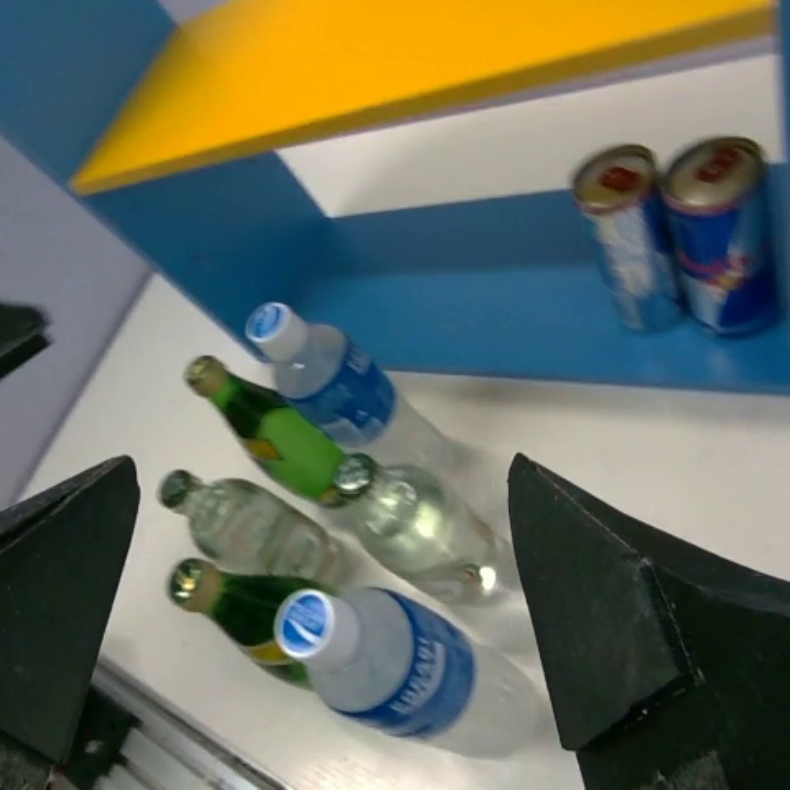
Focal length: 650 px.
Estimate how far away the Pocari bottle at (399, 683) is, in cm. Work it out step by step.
Real size ≈ 5.7 cm
Edges: (377, 728), (434, 615)
Size in the image = √((434 − 377)² + (728 − 615)²) = 127 px
Depth = focal length × real size ÷ size in the image = 650 × 5.7 ÷ 127 = 29.2 cm
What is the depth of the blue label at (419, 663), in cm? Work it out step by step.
Real size ≈ 5.7 cm
Edges: (393, 733), (437, 616)
Size in the image = √((437 − 393)² + (733 − 616)²) = 125 px
Depth = focal length × real size ÷ size in the image = 650 × 5.7 ÷ 125 = 29.6 cm
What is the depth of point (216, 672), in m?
0.541
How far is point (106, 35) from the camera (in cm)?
53.8
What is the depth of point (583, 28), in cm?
27.0
